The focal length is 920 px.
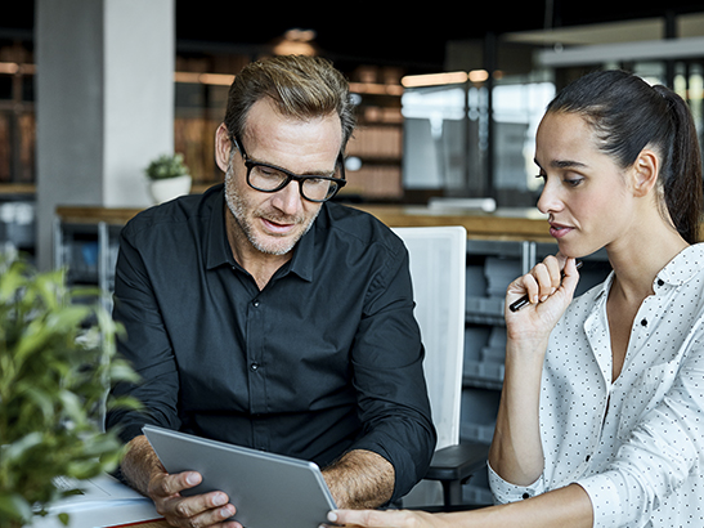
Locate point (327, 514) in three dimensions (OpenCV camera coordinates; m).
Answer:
(-0.03, 0.28, 1.01)

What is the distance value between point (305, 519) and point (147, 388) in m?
0.63

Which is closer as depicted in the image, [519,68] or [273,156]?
[273,156]

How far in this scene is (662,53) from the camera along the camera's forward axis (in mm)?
5911

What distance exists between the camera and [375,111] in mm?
9841

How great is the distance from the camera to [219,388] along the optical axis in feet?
5.38

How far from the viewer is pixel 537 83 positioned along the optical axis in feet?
30.2

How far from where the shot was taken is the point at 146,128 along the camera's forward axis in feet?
15.5

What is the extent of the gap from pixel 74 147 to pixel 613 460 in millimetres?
3895

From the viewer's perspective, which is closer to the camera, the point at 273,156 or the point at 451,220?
the point at 273,156

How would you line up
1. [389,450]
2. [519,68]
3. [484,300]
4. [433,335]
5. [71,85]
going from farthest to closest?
[519,68], [71,85], [484,300], [433,335], [389,450]

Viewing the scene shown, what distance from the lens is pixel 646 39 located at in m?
8.55

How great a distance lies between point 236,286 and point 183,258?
12cm

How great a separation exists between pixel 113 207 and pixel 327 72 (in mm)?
2765

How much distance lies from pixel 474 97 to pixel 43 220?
18.7ft

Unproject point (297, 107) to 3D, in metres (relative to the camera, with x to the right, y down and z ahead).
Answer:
(-0.09, -0.27, 1.57)

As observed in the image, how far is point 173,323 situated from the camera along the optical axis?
5.46 feet

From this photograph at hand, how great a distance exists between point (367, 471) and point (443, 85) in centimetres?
867

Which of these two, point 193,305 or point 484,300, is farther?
point 484,300

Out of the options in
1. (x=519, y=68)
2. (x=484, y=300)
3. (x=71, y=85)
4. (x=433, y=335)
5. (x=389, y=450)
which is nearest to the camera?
(x=389, y=450)

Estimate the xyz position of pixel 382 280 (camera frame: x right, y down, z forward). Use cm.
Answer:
(6, 3, 168)

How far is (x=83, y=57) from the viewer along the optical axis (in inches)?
182

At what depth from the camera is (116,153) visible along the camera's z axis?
4640mm
